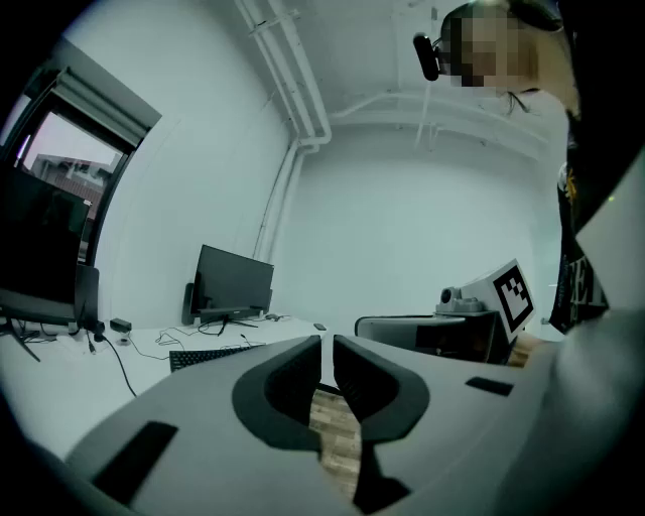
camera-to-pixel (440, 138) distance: 4.8 ft
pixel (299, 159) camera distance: 5.7 ft
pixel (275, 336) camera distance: 3.0 ft
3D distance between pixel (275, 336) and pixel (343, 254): 3.1 ft
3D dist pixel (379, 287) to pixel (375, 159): 4.9 ft
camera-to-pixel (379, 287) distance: 4.5 ft
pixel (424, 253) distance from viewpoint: 4.3 ft
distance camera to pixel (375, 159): 5.3 ft
